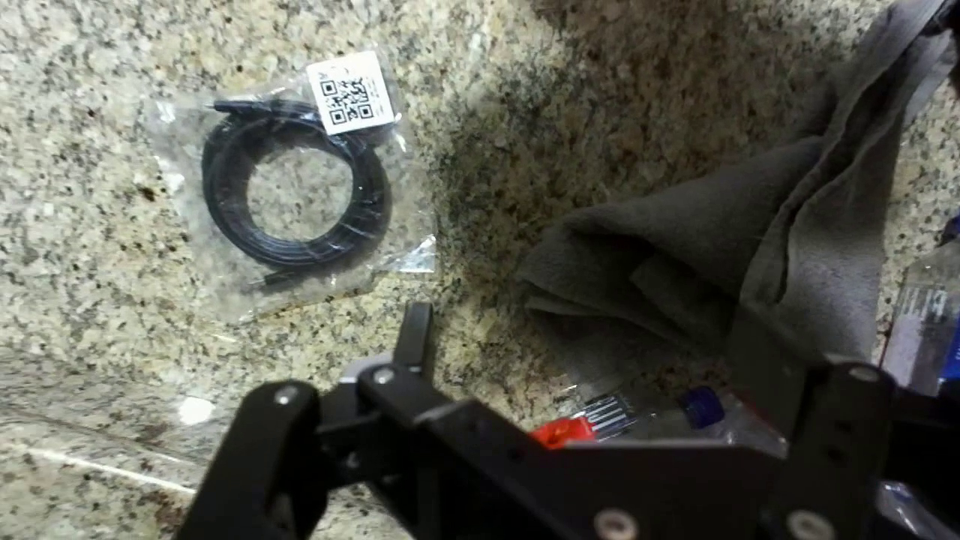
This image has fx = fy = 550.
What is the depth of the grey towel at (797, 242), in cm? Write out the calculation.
Real span ≈ 15.5 cm
Endpoints: (745, 161), (869, 353)
Span in the image = √((869 - 745)² + (353 - 161)²) = 229 px
Distance from the camera = focal length × real span / span in the image = 550 × 15.5 / 229 = 37.2 cm
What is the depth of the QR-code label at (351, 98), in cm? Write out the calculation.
Real span ≈ 5.1 cm
Endpoints: (340, 57), (360, 128)
Span in the image = √((360 - 340)² + (128 - 57)²) = 74 px
Distance from the camera = focal length × real span / span in the image = 550 × 5.1 / 74 = 37.9 cm
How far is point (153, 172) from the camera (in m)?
0.42
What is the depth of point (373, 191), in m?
0.41
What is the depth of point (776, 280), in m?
0.37
